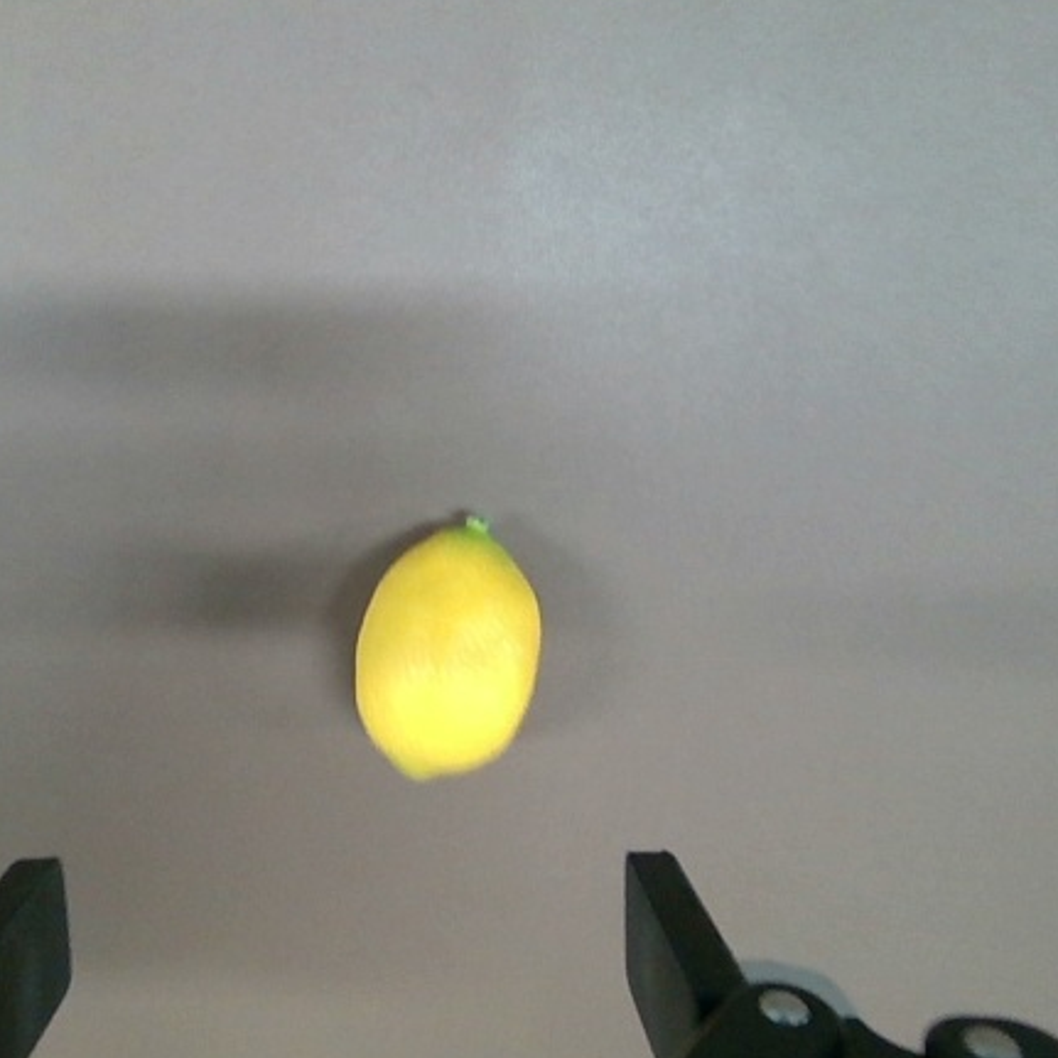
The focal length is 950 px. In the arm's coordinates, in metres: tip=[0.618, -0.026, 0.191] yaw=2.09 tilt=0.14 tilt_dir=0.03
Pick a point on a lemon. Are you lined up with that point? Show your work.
Lemon: pixel (452, 654)
Where the gripper would land: (397, 623)
Error right in the picture ≈ 0.017 m
Error up in the picture ≈ -0.007 m
Picture right, in the arm's axes = (cos(yaw), sin(yaw)) = (cos(2.09), sin(2.09)) = (-0.496, 0.868)
Picture up, in the arm's axes = (-sin(yaw), cos(yaw)) = (-0.868, -0.496)
Move = error right × picture right + error up × picture up = 0.017 × (-0.496, 0.868) + (-0.007) × (-0.868, -0.496) = (-0.002, 0.018) m
Goal = tip + move = (0.618, -0.026) + (-0.002, 0.018) = (0.616, -0.008) m
Length of the move = √((-0.002)² + 0.018²) = 0.018 m
Lined up (within 0.02 m)? 0.018 < 0.02, so yes
